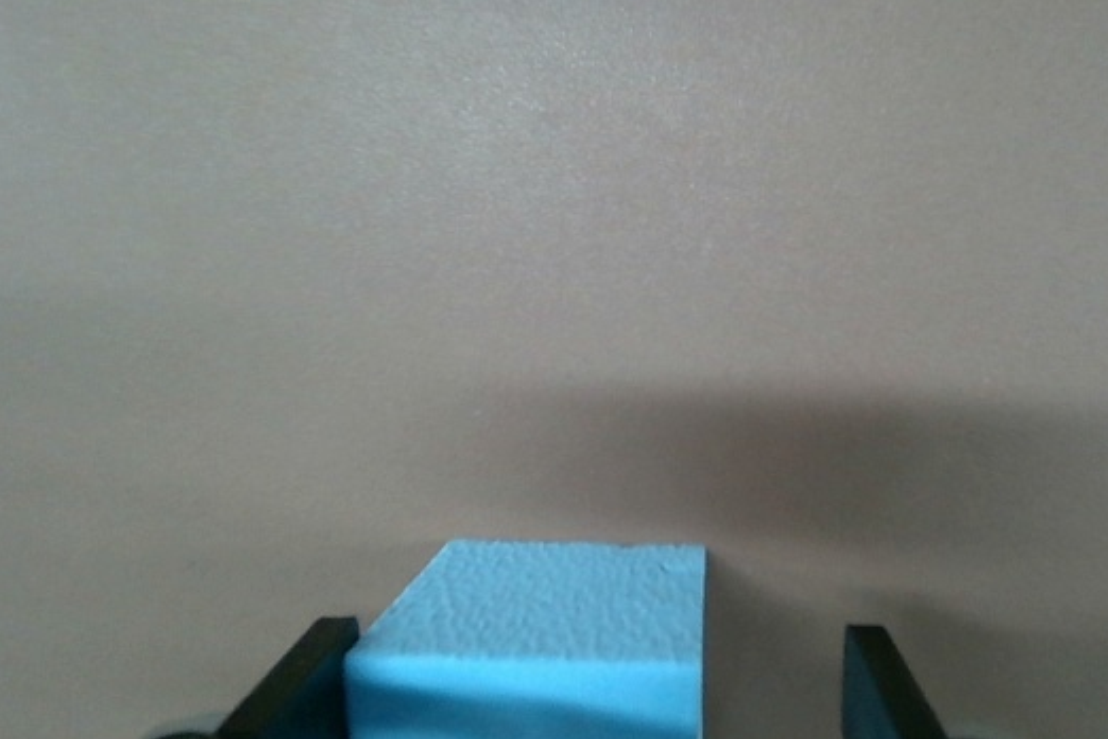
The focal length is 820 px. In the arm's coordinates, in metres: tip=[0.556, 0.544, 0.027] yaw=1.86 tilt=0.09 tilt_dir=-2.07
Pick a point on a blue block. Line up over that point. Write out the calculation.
Blue block: pixel (523, 689)
Going straight down, the gripper lands at: (609, 640)
Offset right in the picture ≈ -0.011 m
Offset up in the picture ≈ 0.003 m
Picture right, in the arm's axes = (cos(yaw), sin(yaw)) = (cos(1.86), sin(1.86)) = (-0.285, 0.958)
Picture up, in the arm's axes = (-sin(yaw), cos(yaw)) = (-0.958, -0.285)
Move = offset right · picture right + offset up · picture up = -0.011 · (-0.285, 0.958) + 0.003 · (-0.958, -0.285) = (0.000, -0.011) m
Goal = tip + move = (0.556, 0.544) + (0.000, -0.011) = (0.556, 0.533) m
Length of the move = √(0.000² + (-0.011)²) = 0.011 m
Lined up to begin with (within 0.02 m)? 0.011 < 0.02, so yes
